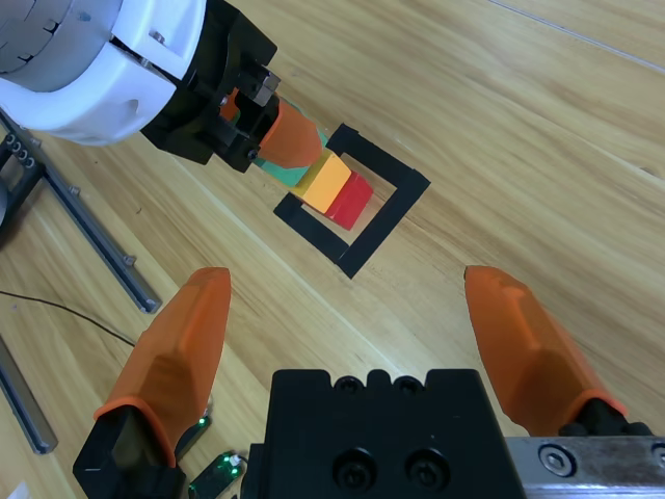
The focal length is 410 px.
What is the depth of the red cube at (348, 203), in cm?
32.3
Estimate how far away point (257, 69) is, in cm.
17.8
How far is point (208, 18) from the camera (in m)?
0.153
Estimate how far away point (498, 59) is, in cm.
32.9
